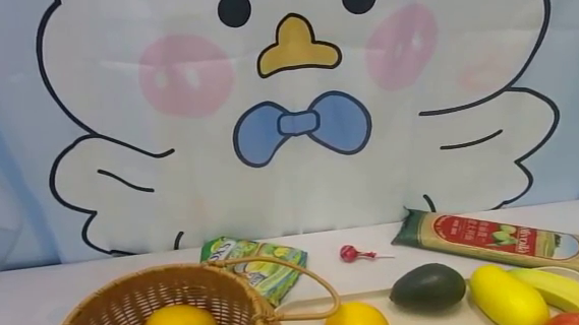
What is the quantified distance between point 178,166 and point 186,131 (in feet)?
0.217

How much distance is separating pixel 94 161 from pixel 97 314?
0.278 m

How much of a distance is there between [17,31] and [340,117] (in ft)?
1.379

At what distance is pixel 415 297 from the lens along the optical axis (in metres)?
0.617

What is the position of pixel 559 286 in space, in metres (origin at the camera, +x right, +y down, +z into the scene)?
(0.333, 0.169, 0.602)

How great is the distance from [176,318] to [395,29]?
1.534ft

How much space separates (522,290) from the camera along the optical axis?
594 mm

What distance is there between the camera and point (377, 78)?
664mm

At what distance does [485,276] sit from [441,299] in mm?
68

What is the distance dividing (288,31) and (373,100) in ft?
0.506

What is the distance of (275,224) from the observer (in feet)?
2.554

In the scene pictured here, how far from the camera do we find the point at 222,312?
59.3 centimetres

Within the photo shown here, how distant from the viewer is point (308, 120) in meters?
0.726

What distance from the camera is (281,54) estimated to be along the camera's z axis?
67.2cm

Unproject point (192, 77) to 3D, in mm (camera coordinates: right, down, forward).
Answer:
(-120, -115, 617)

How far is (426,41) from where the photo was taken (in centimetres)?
67.2

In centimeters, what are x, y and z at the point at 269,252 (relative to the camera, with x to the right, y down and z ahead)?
(-3.0, 14.8, 72.7)

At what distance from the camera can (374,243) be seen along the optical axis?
2.480ft
